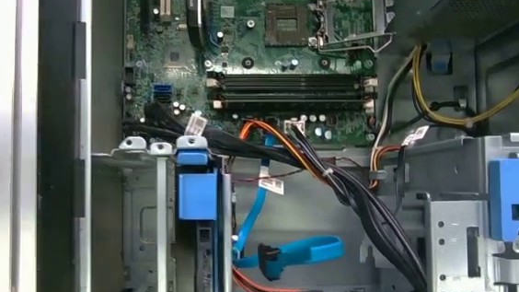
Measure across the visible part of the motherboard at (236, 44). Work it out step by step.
Physical span ≈ 24.4 cm
Opposite edges: (125, 43), (382, 47)
Span in the image = sqrt((382 - 125)^2 + (47 - 43)^2) = 257 px
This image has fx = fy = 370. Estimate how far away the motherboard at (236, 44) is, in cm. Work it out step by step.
Distance = focal length * physical span / span in the image = 370 * 24.4 / 257 = 35.1 cm
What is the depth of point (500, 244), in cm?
20.7
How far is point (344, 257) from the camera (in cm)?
36.6
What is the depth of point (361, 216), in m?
0.268
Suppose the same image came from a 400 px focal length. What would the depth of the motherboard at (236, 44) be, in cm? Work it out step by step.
Distance = focal length * physical span / span in the image = 400 * 24.4 / 257 = 38.0 cm
